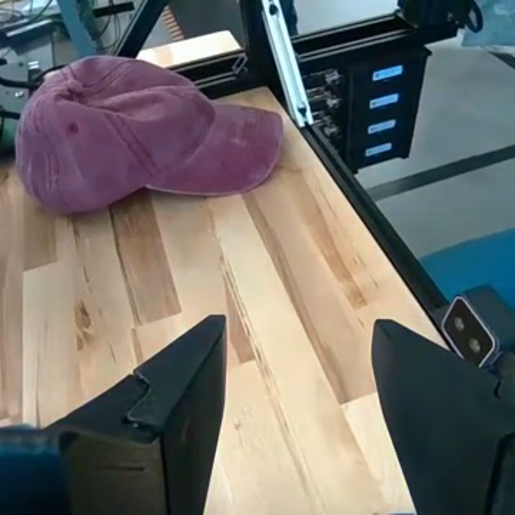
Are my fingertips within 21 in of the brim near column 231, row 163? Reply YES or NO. YES
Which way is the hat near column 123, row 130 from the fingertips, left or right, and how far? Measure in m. 0.147 m left
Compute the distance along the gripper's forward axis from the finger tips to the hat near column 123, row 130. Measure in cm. 35.1 cm
